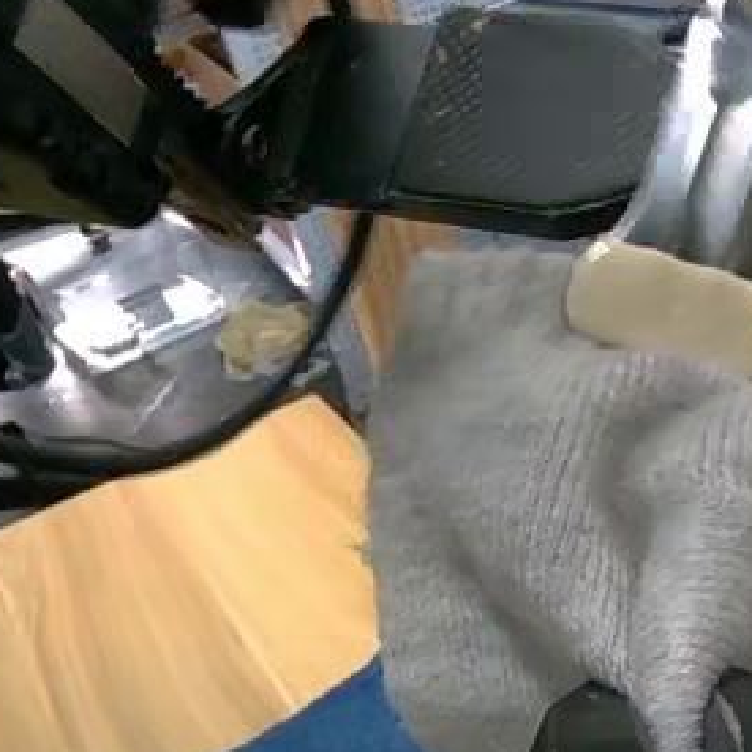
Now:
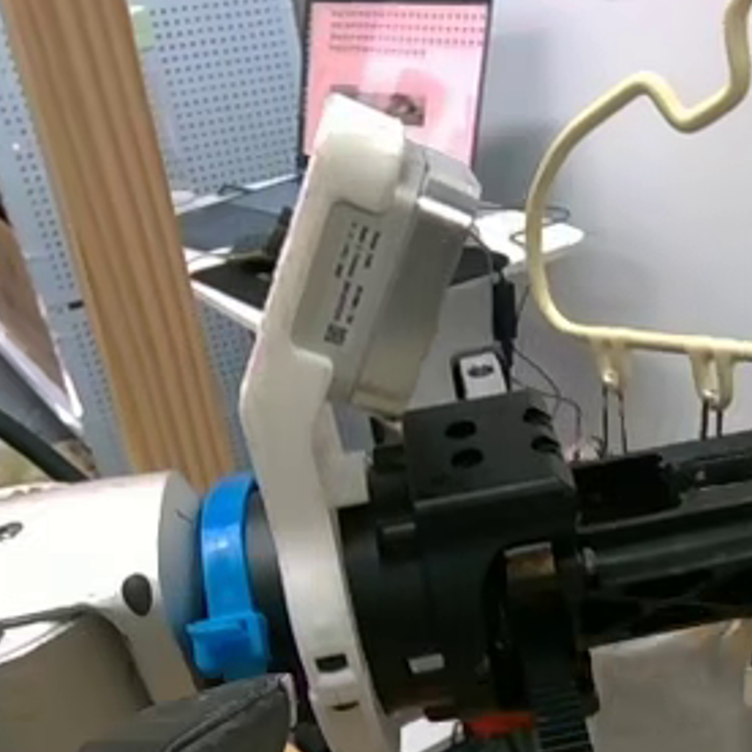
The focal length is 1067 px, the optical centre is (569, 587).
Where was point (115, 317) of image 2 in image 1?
hidden
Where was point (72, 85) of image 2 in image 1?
out of view
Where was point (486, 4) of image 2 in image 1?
out of view
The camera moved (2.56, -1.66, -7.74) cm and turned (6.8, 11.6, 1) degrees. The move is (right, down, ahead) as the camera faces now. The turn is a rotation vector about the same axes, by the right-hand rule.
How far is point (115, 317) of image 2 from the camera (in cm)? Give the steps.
Same point in image 1: hidden, so can't triangulate
Estimated depth ~ 46.6 cm
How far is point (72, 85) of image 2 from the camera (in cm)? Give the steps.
Same point in image 1: out of view, so can't triangulate
Estimated depth ~ 40.8 cm
